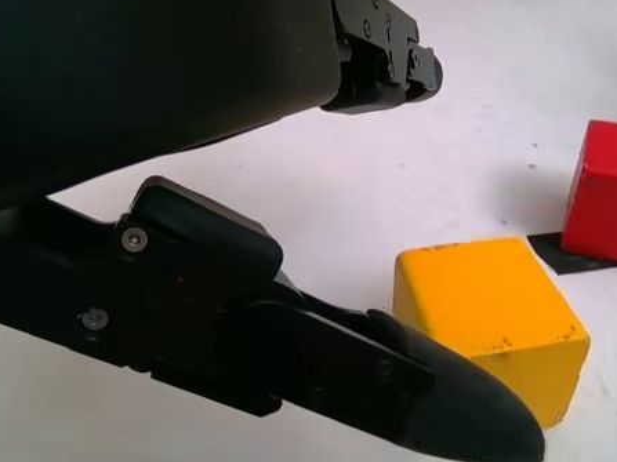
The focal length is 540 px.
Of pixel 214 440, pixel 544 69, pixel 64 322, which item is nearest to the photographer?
pixel 64 322

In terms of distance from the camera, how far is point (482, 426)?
0.329 feet

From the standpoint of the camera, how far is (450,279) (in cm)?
18.1

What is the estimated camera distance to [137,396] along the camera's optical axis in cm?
21.5

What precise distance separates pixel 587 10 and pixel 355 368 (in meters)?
0.500

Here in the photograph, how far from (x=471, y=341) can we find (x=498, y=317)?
0.013 m

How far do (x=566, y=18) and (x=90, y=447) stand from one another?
1.582ft

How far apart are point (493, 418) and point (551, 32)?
0.432 m

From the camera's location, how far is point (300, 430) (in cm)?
20.0

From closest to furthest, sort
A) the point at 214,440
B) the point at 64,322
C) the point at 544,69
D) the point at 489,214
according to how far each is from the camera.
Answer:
the point at 64,322
the point at 214,440
the point at 489,214
the point at 544,69

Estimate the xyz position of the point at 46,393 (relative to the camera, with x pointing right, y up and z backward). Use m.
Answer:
(-0.108, -0.067, -0.220)

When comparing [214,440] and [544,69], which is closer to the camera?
[214,440]

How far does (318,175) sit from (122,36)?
26.5cm

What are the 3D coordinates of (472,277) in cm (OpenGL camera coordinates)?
(5.4, -1.5, -18.1)

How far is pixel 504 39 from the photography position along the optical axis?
44.3 centimetres

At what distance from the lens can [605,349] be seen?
214 mm

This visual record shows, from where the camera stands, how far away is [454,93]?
377 mm

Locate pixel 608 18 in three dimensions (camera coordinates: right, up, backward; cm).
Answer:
(25.5, 18.2, -46.0)

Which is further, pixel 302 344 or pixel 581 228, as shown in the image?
pixel 581 228

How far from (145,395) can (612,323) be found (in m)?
0.190

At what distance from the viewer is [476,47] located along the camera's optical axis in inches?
17.02

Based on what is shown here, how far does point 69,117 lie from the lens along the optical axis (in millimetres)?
52

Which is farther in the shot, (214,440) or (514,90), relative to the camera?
(514,90)
